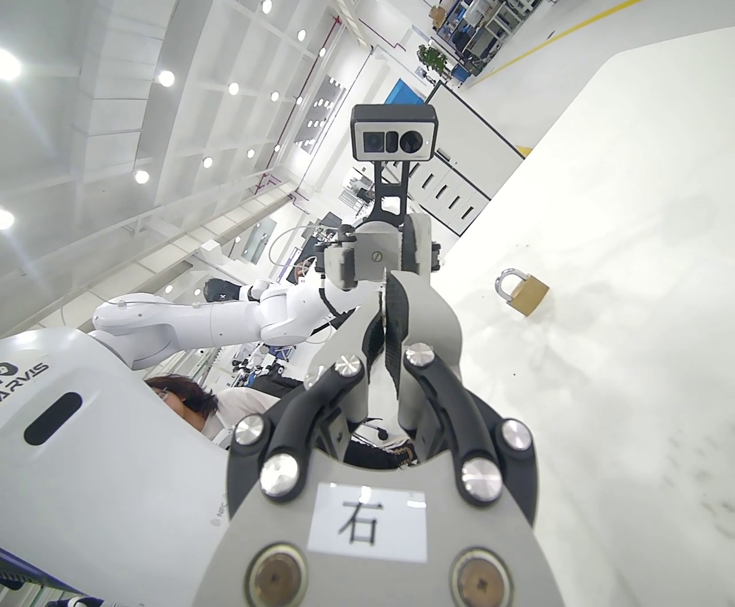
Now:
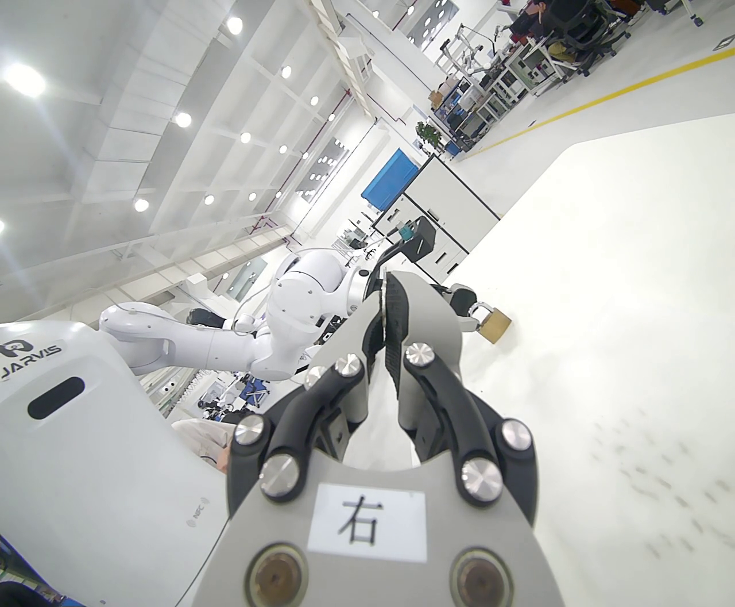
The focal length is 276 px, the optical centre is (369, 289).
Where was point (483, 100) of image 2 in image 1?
[492, 12]
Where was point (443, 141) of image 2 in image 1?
[449, 66]
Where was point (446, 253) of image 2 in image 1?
[460, 196]
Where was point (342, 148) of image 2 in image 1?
[338, 86]
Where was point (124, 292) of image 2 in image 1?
[144, 266]
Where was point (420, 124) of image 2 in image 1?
[422, 48]
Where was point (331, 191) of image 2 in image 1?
[331, 137]
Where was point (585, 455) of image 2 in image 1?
[650, 478]
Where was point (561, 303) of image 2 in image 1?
[615, 268]
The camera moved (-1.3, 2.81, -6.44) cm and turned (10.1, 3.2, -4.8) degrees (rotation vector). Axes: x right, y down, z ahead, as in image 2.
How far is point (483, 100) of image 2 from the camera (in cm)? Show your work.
In image 1: (492, 12)
Lens distortion: too large to triangulate
Depth by eye: about 509.9 cm
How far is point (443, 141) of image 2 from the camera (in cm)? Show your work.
In image 1: (449, 66)
Lens distortion: too large to triangulate
Depth by eye: about 597.1 cm
